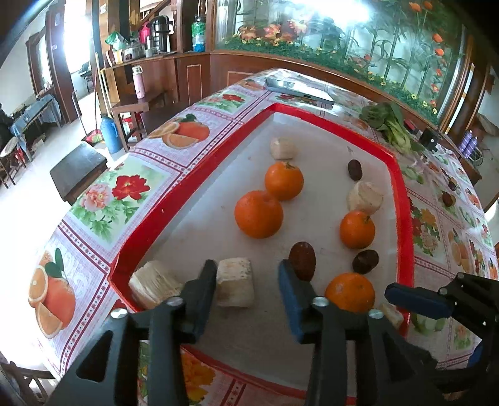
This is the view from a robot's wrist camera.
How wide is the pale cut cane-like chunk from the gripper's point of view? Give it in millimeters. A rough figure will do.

21 mm

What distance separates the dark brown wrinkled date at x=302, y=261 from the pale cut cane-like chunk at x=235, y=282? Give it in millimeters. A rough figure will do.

46 mm

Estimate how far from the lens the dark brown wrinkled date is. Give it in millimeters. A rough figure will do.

118 mm

